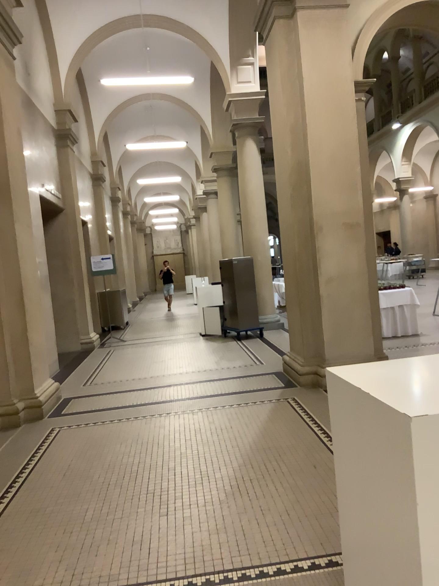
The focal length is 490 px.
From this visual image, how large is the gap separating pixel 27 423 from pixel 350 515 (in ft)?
13.4

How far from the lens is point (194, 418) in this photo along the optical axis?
4.44 metres

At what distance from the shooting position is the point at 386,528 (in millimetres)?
1350

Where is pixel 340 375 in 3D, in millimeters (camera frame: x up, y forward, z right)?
(-280, 1633, 401)

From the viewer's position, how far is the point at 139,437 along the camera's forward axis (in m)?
4.09

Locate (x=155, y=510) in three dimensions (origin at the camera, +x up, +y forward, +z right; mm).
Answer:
(-1270, 2842, -377)

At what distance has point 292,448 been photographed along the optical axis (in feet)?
11.7

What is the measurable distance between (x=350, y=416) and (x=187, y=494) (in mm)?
1795

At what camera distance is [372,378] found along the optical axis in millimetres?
1529

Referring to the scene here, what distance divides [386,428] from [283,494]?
1817 mm

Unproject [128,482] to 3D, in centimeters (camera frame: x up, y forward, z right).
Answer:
(-127, 324, -61)

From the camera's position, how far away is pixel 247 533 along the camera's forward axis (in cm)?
253

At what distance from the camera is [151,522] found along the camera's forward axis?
8.93ft

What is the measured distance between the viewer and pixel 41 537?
2676mm

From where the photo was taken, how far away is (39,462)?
377 cm
